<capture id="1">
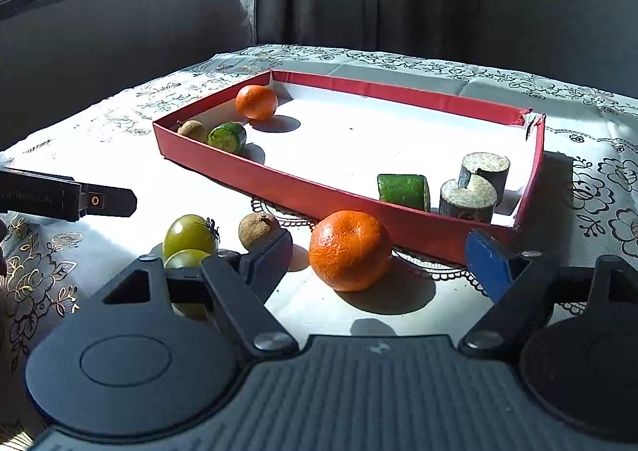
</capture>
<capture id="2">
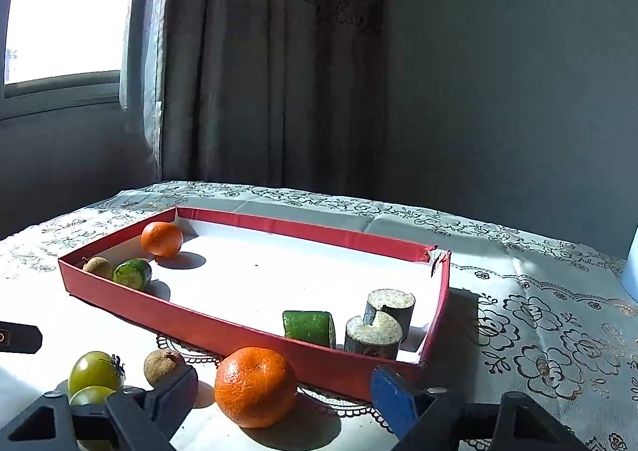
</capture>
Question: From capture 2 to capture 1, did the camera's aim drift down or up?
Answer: down

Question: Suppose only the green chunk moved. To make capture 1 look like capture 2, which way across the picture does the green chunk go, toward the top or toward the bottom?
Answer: toward the bottom

